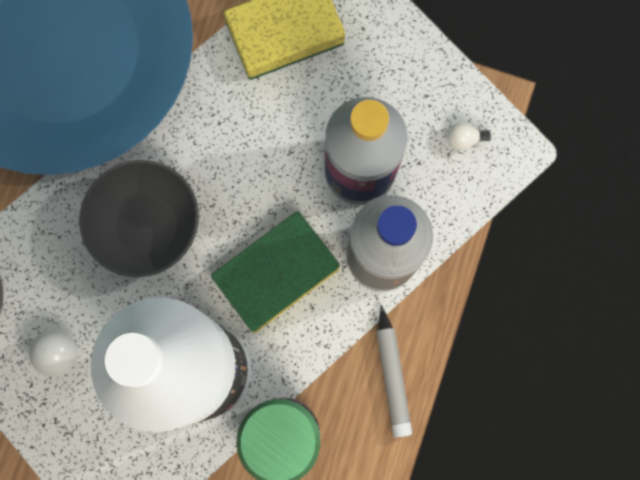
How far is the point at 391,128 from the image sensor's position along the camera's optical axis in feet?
2.257

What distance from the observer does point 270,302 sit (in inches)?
30.44

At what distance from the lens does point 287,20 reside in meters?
0.817

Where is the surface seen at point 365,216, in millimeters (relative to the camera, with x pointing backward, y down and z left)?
(-689, -19, -37)

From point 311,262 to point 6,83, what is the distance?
1.152ft

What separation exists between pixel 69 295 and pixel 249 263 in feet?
0.576

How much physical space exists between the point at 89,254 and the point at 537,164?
441mm

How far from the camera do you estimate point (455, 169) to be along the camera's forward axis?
82.0cm

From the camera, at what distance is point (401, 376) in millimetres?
772

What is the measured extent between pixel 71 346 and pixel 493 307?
1.002 metres

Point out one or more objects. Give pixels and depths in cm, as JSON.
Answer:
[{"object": "can", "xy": [279, 440], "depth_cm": 65.6}]

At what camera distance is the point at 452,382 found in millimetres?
1570

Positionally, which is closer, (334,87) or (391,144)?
(391,144)

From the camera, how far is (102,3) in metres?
0.845

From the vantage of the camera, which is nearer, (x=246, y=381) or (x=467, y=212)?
(x=246, y=381)

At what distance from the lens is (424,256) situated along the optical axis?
0.691m

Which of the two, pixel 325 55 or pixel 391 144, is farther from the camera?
pixel 325 55

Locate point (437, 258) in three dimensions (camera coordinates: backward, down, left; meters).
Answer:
(-0.805, 0.018, -0.112)
